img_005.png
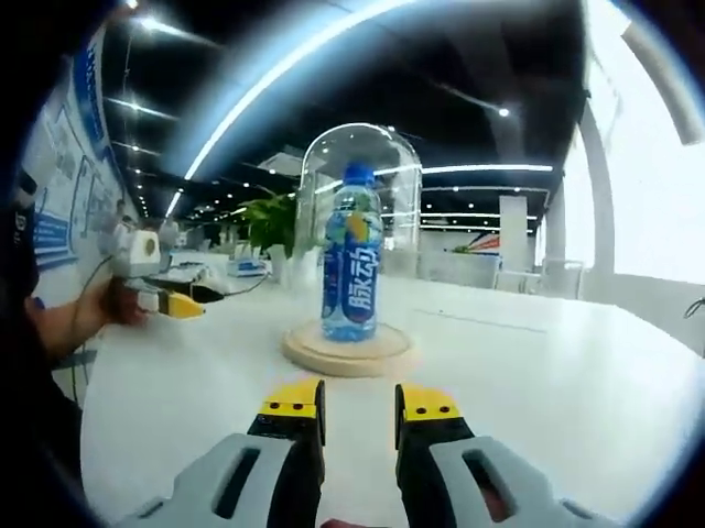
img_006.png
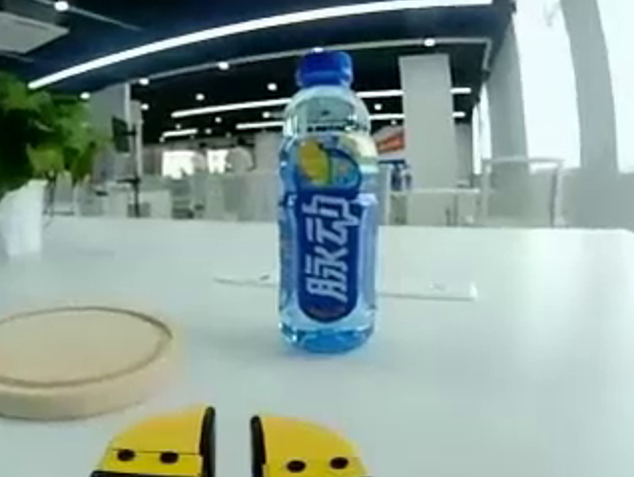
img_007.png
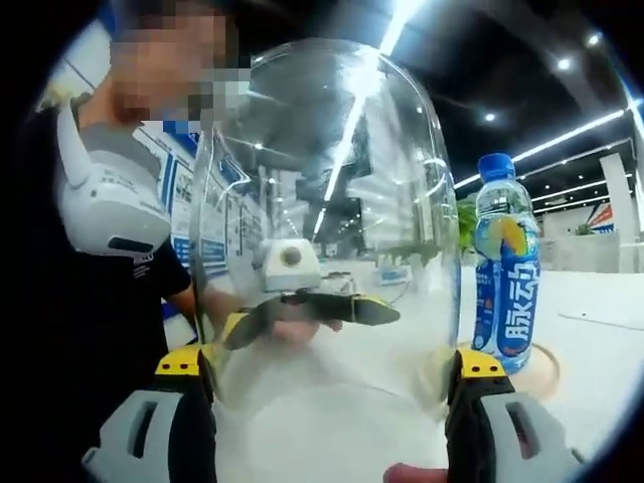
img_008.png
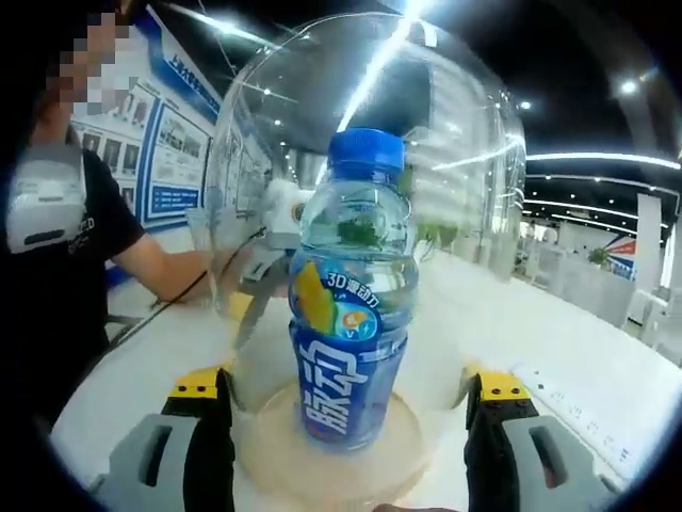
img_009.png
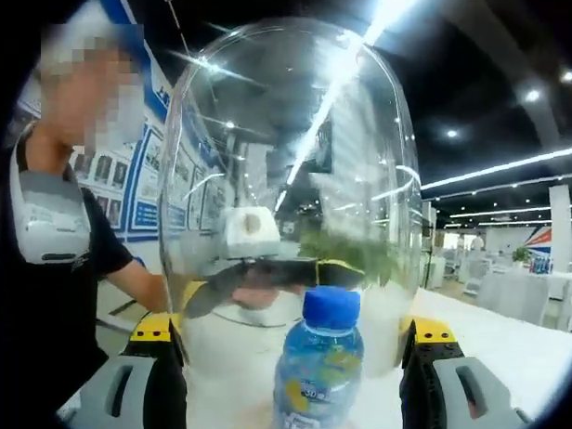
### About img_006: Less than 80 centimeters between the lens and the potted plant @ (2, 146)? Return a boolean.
true

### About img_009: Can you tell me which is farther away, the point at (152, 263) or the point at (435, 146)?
the point at (435, 146)

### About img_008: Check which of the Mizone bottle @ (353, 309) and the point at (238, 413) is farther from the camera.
the point at (238, 413)

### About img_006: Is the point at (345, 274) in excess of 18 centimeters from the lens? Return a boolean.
true

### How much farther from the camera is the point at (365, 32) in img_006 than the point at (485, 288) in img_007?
416 centimeters

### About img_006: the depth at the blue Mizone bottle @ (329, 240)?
28 centimeters

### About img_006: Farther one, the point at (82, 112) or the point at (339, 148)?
the point at (82, 112)

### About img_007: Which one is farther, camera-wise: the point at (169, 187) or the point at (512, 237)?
the point at (169, 187)

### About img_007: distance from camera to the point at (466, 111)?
205 centimeters

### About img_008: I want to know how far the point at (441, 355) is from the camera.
29 centimeters

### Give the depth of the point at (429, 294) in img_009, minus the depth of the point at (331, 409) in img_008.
66 centimeters

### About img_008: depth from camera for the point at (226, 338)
28 centimeters

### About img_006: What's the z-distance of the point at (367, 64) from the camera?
482 centimeters

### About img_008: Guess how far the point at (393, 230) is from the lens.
10 centimeters

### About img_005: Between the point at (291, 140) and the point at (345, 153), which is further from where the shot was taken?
the point at (291, 140)

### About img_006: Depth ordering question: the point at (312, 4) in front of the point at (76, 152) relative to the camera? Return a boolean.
false

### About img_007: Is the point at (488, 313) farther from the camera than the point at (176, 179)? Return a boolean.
false

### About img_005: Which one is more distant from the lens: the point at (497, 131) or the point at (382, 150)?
the point at (497, 131)

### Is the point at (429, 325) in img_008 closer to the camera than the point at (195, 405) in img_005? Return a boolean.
false

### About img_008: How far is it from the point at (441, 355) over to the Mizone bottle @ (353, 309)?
27 centimeters

